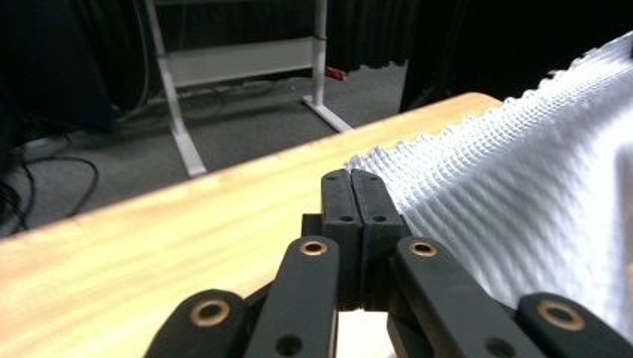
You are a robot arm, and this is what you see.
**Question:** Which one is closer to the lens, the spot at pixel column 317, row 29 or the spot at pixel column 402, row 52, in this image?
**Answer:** The spot at pixel column 317, row 29

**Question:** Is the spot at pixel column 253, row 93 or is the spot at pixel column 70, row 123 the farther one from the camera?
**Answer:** The spot at pixel column 253, row 93

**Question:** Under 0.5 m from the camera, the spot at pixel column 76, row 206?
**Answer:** Nope

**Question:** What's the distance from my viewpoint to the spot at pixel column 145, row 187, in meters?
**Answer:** 1.26 m

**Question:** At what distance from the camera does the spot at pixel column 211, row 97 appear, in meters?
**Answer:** 1.84 m

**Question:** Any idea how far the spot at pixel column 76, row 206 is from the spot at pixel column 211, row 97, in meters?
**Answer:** 0.93 m

